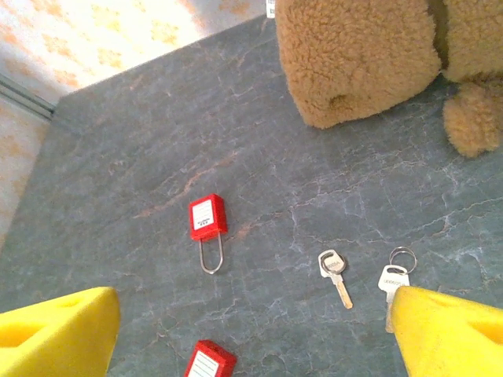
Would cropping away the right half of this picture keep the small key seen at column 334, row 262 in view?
no

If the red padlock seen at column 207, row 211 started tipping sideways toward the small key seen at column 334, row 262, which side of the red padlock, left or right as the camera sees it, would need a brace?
right

